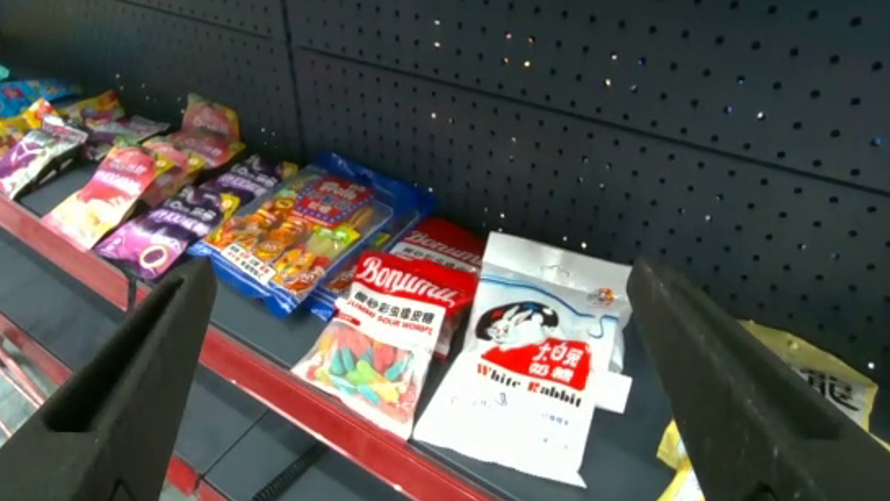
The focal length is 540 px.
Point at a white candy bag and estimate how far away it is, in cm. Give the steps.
Position in the image: (530, 379)
Opposite edges: (467, 335), (629, 386)
Apparent size = √((629 - 467)² + (386 - 335)²) = 170 px
True size ≈ 14.4 cm
Depth = focal length · true size / apparent size = 540 · 14.4 / 170 = 45.7 cm
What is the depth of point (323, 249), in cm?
59.1
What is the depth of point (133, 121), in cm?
89.1
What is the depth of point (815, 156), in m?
0.431
